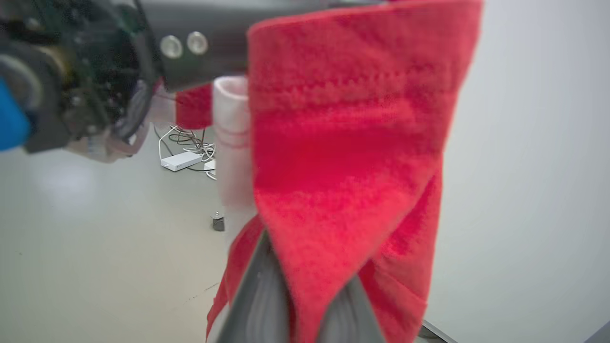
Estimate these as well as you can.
point (115, 198) range from camera (inches): 34.5
depth reading for point (491, 192) (inches): 19.8
point (205, 169) observed depth (inches): 47.9
point (450, 191) range from camera (inches): 21.6
point (445, 252) depth value (inches): 22.8
